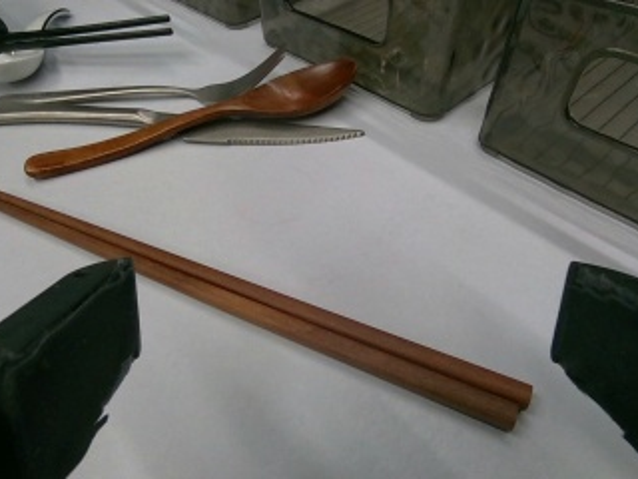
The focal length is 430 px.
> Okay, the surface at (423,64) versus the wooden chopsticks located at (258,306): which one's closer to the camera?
wooden chopsticks located at (258,306)
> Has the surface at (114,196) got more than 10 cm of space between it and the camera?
yes
